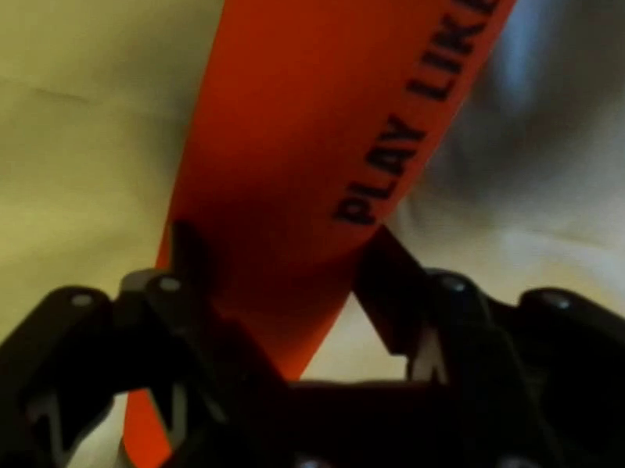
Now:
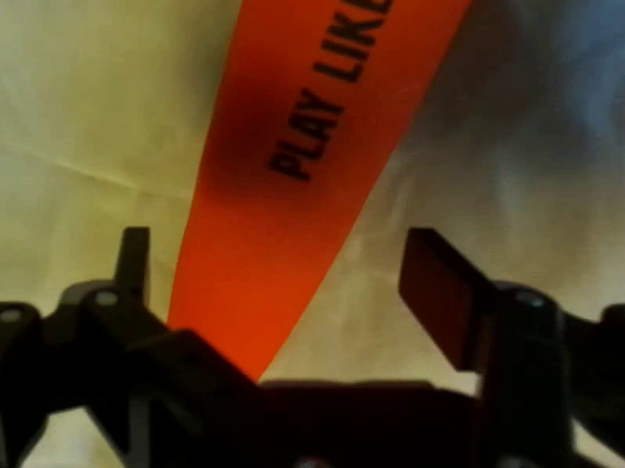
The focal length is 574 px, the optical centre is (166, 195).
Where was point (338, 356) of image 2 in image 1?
hidden
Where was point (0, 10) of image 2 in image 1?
out of view
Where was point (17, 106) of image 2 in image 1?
out of view
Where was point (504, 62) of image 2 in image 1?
out of view
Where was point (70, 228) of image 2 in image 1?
out of view
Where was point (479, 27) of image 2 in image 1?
out of view
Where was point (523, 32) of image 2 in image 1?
out of view
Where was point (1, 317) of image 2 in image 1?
on the gripper
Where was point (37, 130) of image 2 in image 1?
out of view
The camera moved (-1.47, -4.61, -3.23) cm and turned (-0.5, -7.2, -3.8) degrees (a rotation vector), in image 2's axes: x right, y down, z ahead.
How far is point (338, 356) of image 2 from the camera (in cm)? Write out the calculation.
In image 1: hidden, so can't triangulate
Depth by eye ≈ 24.4 cm
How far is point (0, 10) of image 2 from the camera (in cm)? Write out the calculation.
In image 1: out of view, so can't triangulate
Depth by eye ≈ 24.4 cm
